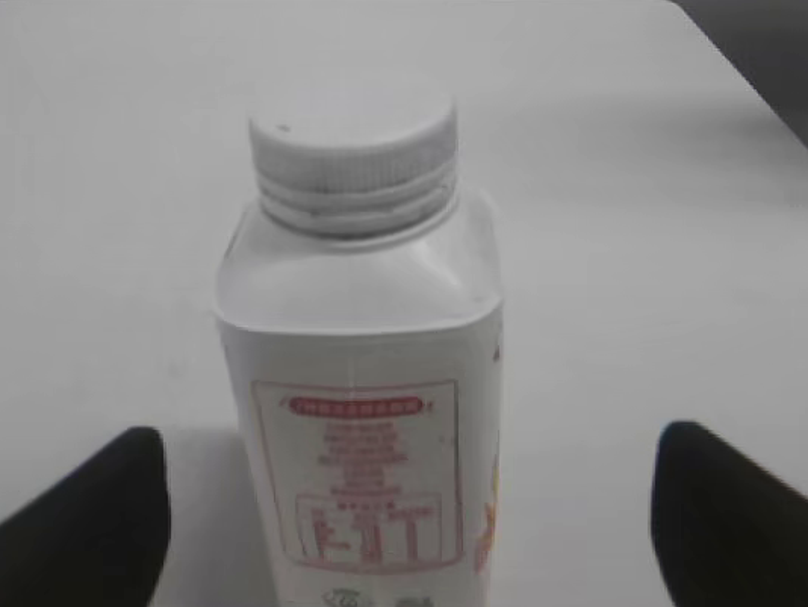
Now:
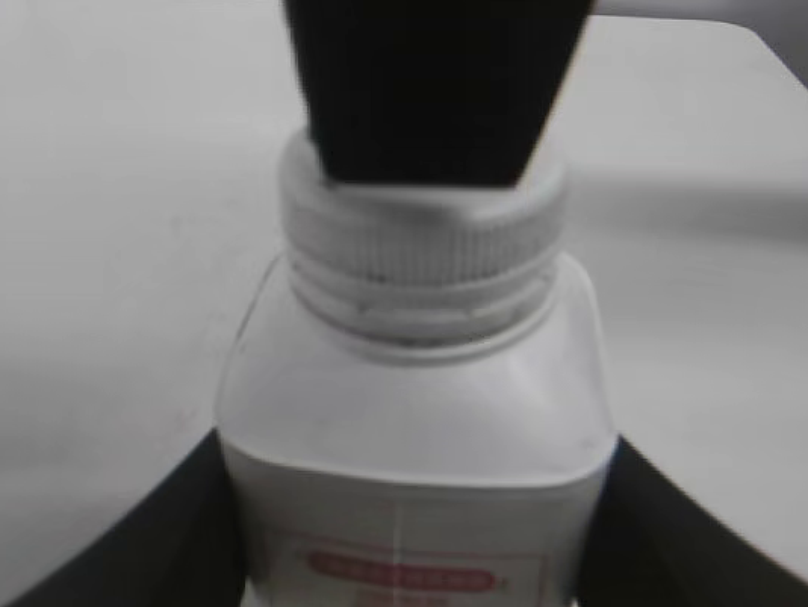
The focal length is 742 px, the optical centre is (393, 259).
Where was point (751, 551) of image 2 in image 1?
on the gripper
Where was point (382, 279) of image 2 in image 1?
[323, 184]
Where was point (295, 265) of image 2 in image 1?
[265, 191]
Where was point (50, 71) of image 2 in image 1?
[23, 78]
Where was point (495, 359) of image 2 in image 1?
[409, 239]
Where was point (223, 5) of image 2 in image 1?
[180, 7]
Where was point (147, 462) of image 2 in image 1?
[151, 397]
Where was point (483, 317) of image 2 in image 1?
[399, 214]
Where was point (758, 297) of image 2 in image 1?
[670, 230]
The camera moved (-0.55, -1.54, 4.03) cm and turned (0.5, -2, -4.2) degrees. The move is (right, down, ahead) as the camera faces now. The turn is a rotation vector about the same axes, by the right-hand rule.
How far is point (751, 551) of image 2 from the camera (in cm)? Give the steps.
Match in image 1: it moves with the camera, so can't triangulate
Estimated depth ≈ 8.2 cm
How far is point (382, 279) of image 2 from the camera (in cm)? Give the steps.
Match in image 1: (323, 184)
Lens distortion: small
With the camera's turn undone = (323, 184) rotated by (-0.5, 2, 4.2) degrees = (355, 187)
Shift in y = 187 − 279 = -92 px
Pixels from centre = 187 − 259 = -72 px
Depth = (focal length × move down − pixels from centre × move ahead) ÷ shift = (742 × (-1.54) − (-72) × 4.03) ÷ (-92) = (-1142.68 − (-290.16)) ÷ (-92) = -852.52 ÷ (-92) = 9.3 cm
